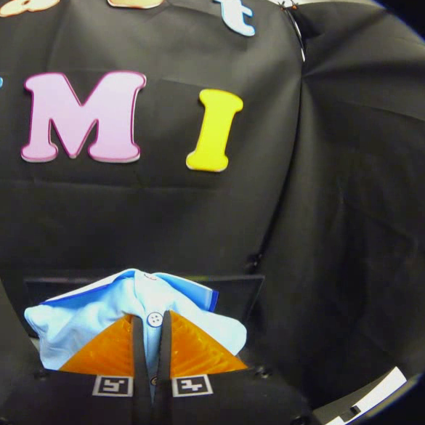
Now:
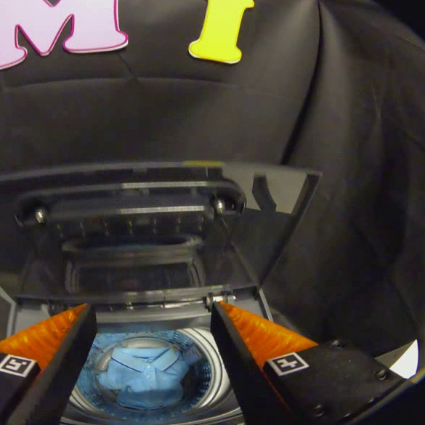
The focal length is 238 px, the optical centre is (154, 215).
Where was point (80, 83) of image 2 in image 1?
[99, 189]
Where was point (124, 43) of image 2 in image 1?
[136, 156]
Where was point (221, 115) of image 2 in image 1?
[209, 216]
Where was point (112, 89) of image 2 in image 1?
[125, 196]
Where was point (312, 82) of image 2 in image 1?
[286, 178]
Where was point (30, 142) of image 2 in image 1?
[54, 231]
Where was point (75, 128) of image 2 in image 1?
[92, 225]
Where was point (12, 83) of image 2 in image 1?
[43, 176]
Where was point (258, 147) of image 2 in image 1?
[239, 241]
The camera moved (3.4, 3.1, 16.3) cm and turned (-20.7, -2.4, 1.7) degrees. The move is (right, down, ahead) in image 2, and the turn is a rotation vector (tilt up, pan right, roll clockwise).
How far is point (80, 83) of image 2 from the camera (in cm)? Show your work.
In image 1: (99, 189)
Lens distortion: too large to triangulate
Depth by eye ≈ 47.0 cm
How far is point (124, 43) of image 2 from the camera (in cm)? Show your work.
In image 1: (136, 156)
Lens distortion: too large to triangulate
Depth by eye ≈ 41.1 cm
